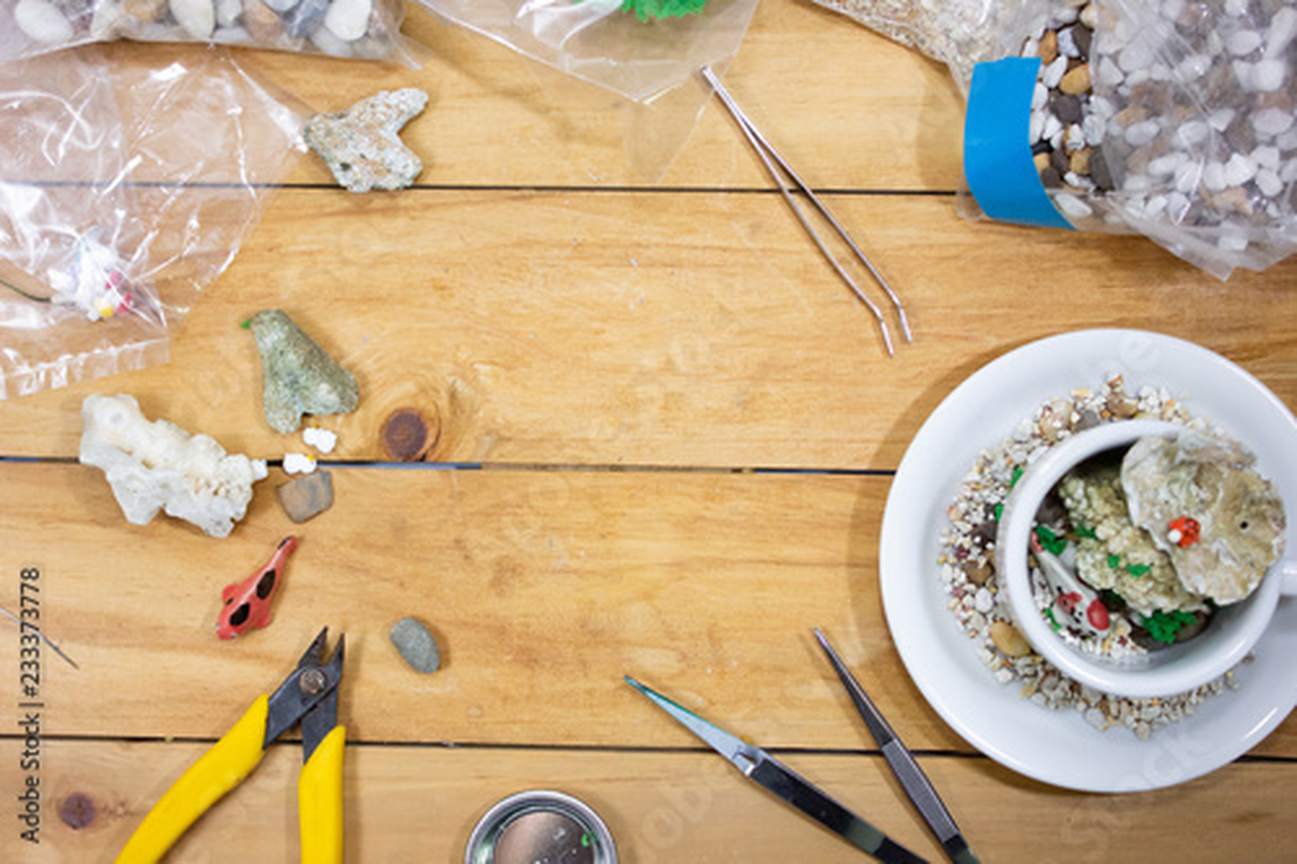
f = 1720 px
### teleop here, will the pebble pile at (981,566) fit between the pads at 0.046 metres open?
no

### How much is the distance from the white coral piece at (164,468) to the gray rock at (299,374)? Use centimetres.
about 5.4 centimetres

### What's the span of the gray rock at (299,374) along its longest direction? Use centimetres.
about 4.1 centimetres

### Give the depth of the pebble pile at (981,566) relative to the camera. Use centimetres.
about 56.9 centimetres

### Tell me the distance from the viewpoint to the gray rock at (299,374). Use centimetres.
about 58.0 centimetres

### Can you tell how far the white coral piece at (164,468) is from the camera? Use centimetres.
about 57.4 centimetres

